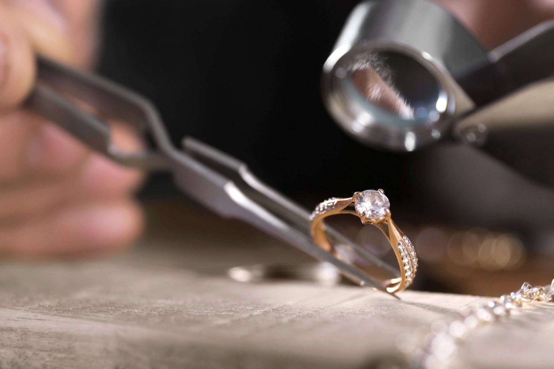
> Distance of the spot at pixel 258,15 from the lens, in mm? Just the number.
214
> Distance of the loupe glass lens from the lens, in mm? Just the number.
146
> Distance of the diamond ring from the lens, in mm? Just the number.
121
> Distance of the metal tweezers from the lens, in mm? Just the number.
146
